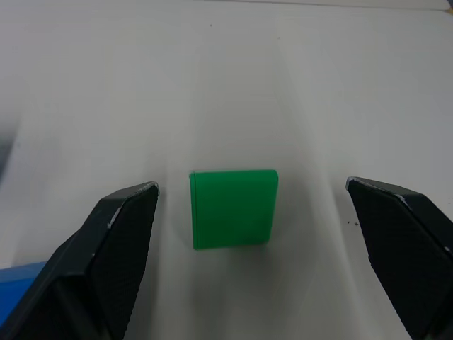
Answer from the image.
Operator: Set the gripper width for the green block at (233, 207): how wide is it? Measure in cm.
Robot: 3.1 centimeters.
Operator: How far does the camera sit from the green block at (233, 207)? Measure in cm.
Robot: 10.0 centimeters.
